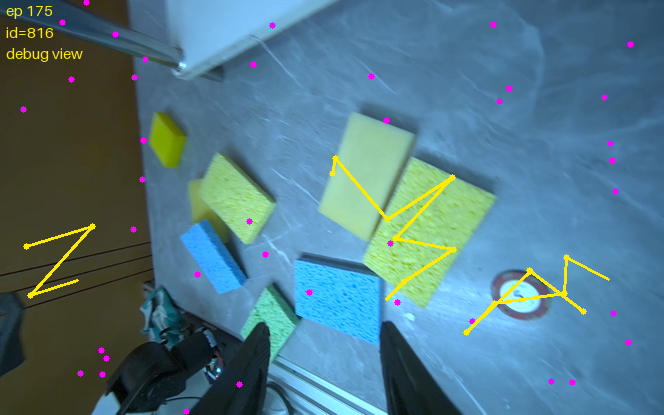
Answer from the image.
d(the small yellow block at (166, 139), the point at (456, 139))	49.2 centimeters
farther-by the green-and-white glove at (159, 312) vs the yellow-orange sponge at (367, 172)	31.6 centimeters
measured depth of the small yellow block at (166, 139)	45.1 centimeters
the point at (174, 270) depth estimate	54.3 centimeters
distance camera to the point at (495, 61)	19.7 centimeters
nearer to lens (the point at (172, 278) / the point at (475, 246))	The point at (475, 246)
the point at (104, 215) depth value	56.8 centimeters
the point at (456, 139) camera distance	21.8 centimeters
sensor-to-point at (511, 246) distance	20.3 centimeters
